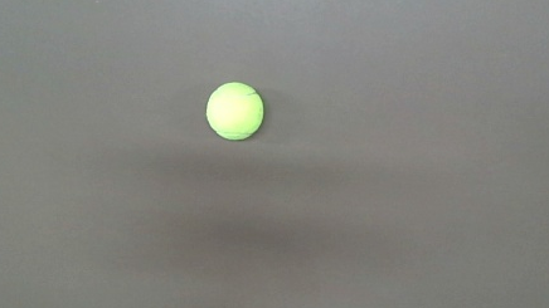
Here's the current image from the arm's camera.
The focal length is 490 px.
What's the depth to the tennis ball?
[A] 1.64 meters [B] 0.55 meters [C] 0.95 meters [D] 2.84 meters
[B] 0.55 meters
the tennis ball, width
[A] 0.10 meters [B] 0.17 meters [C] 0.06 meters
[C] 0.06 meters
